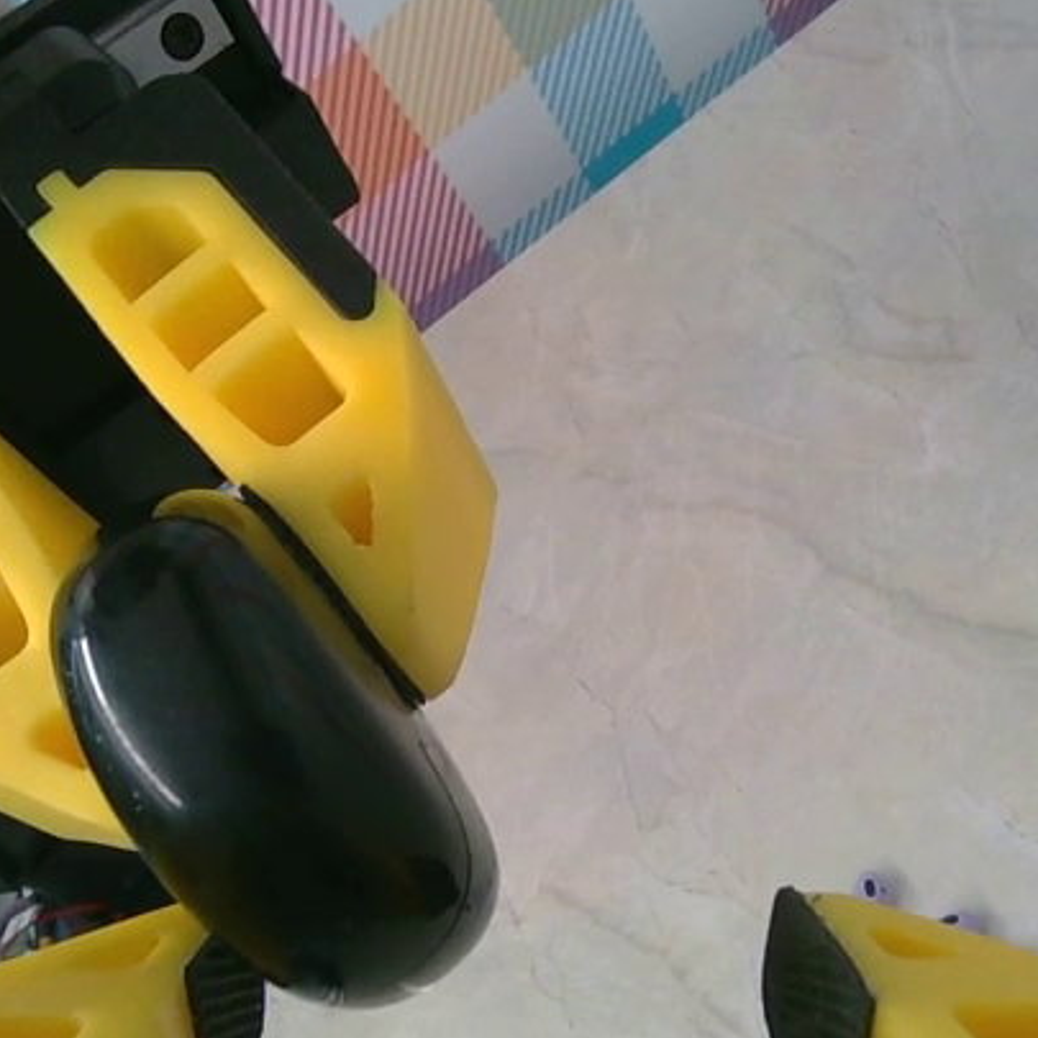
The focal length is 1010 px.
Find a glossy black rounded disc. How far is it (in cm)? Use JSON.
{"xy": [265, 770], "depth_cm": 7.2}
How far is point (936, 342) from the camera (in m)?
0.48
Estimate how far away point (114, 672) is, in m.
0.07
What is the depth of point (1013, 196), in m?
0.51
